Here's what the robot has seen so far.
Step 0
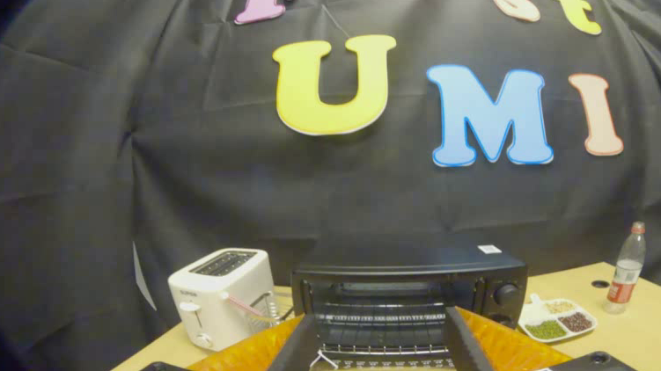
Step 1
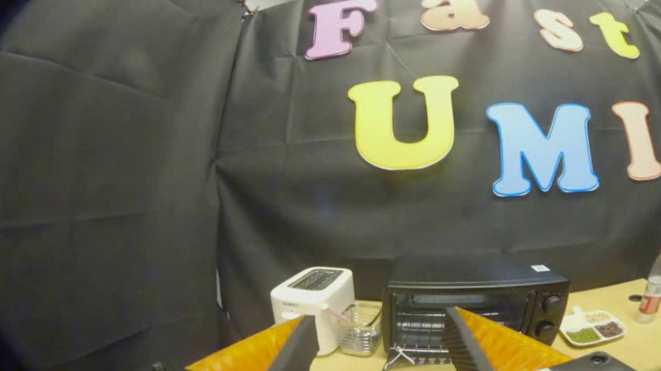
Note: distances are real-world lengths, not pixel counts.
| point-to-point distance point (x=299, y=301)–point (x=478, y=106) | 31 inches |
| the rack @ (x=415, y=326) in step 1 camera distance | 21 inches |
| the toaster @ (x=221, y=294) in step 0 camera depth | 16 inches |
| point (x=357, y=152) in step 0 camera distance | 28 inches |
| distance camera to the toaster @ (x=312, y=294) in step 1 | 20 inches |
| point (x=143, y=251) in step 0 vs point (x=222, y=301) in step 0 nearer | point (x=222, y=301) in step 0 |
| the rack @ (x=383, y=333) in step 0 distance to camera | 17 inches |
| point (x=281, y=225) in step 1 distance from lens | 37 inches |
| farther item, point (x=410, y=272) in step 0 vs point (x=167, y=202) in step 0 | point (x=167, y=202) in step 0 |
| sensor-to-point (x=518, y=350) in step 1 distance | 3 inches |
